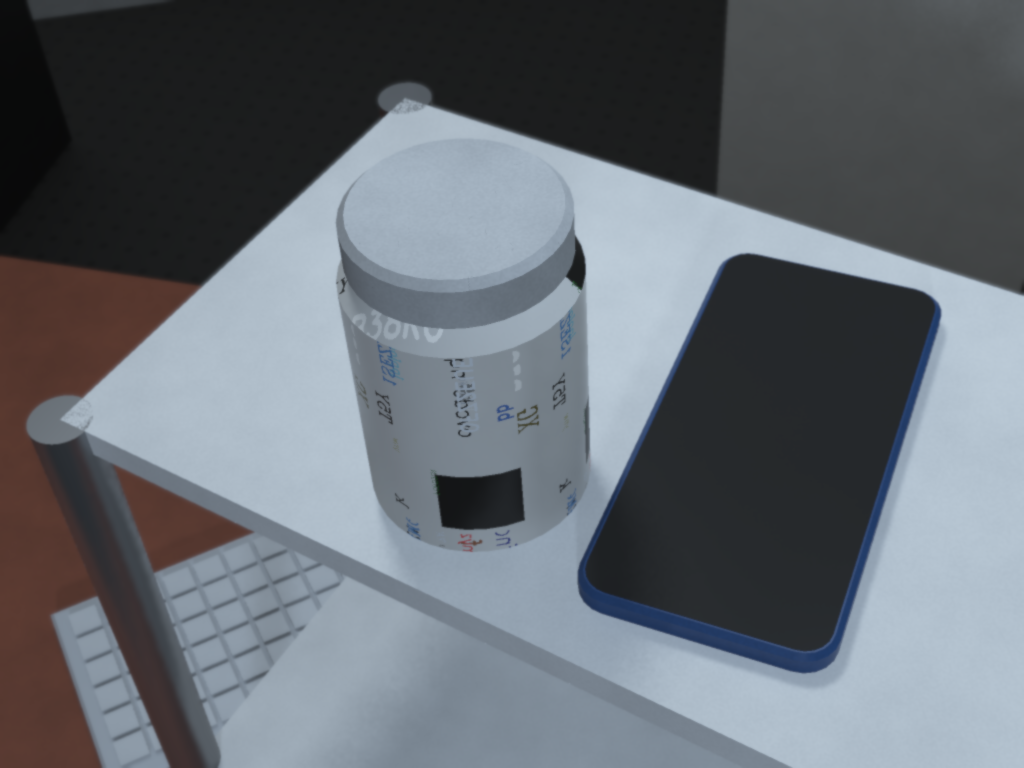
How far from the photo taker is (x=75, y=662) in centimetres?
84.8

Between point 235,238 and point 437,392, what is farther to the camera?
point 235,238

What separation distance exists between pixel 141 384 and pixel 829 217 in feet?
6.12

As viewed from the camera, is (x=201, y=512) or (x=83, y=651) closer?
(x=83, y=651)

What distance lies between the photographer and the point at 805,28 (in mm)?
1993

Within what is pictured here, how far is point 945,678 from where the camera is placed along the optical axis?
14.33 inches

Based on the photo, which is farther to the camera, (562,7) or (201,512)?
(562,7)

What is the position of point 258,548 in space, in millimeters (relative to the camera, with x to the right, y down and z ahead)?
(-152, 99, 894)

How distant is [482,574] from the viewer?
1.291 feet

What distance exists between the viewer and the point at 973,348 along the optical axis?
442mm

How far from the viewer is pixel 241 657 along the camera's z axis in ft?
2.76

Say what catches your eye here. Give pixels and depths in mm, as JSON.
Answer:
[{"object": "phone", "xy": [765, 463], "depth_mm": 404}]

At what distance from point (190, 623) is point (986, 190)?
1561 millimetres

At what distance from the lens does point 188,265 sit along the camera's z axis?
236.3cm

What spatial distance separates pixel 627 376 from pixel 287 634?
1.526 feet

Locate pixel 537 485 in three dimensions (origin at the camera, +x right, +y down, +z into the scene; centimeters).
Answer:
(0.6, 2.6, 37.9)

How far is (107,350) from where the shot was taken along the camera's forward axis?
1047 millimetres

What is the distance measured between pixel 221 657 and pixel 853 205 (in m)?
1.55
